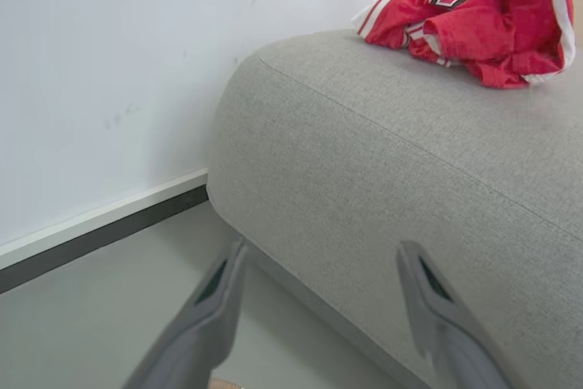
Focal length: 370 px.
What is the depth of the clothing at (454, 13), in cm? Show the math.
True span ≈ 22.6 cm
Edge pixels: (358, 13), (572, 13)
Span in the image = 572 - 358 = 214 px
Depth = focal length · true span / span in the image = 370 · 22.6 / 214 = 39.1 cm
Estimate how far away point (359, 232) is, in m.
0.37
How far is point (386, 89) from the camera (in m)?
0.38
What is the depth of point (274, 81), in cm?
40.3
